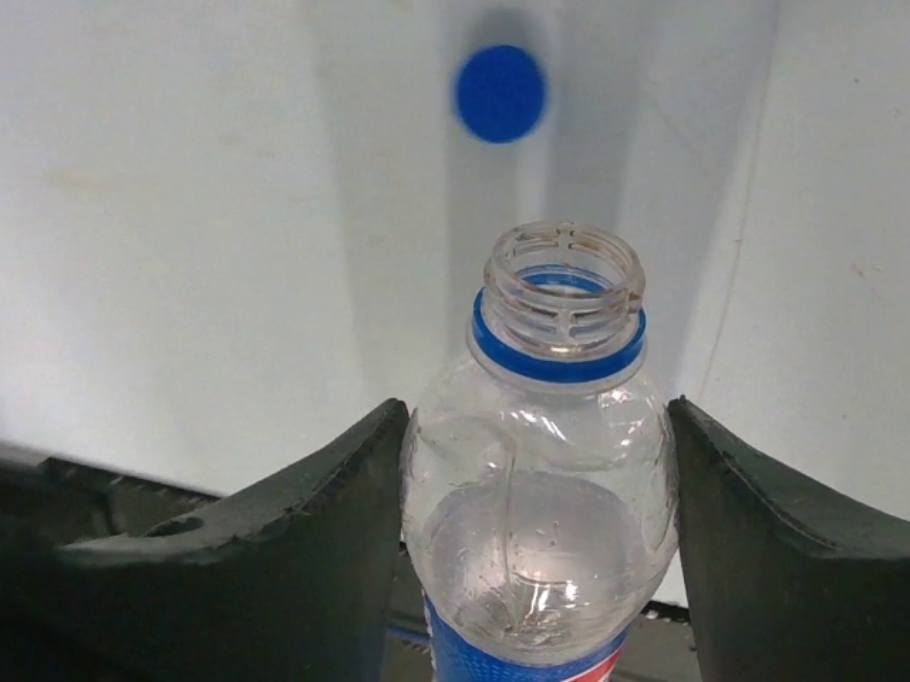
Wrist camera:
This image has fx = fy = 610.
Query: Give your best guess for how wide the small blue bottle cap is. In cm, please. Digits only.
Result: 3.1
